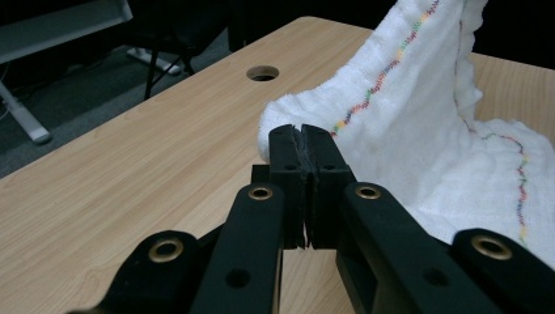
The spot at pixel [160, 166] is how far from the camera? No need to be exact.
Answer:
12 inches
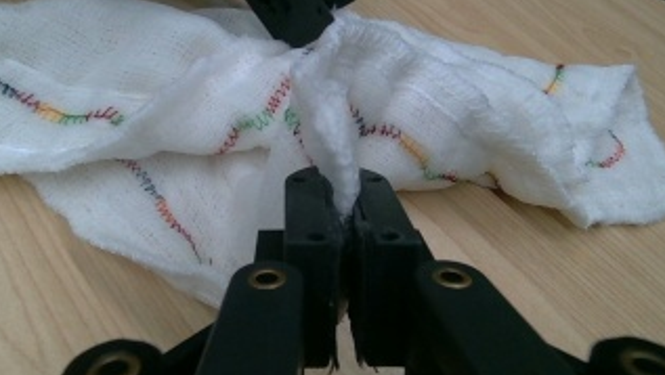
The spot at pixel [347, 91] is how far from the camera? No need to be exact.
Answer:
5 inches
